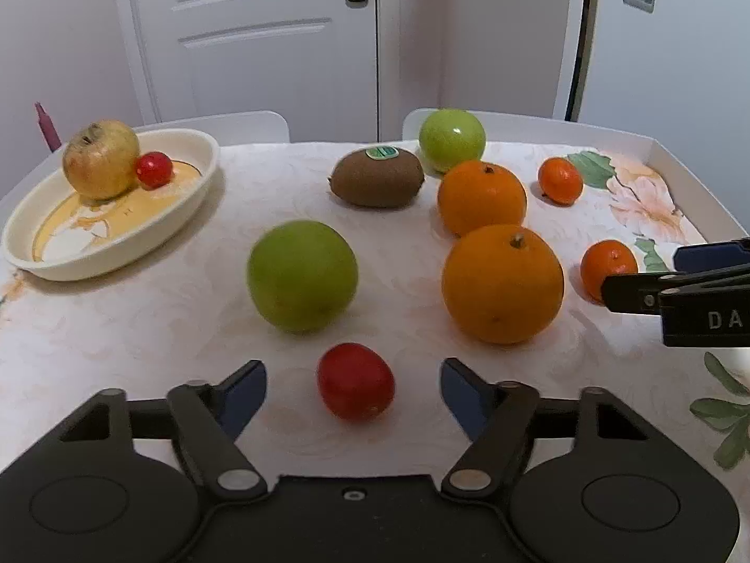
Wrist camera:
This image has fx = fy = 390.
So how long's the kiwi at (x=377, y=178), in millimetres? 66 mm.
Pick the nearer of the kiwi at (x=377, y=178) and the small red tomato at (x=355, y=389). The small red tomato.
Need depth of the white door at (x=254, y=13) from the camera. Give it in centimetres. 95.3 cm.
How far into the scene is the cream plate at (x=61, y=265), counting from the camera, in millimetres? 192 mm.
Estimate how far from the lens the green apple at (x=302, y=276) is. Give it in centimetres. 16.8 cm.
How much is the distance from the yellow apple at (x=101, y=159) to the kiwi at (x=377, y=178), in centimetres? 22.1 cm.
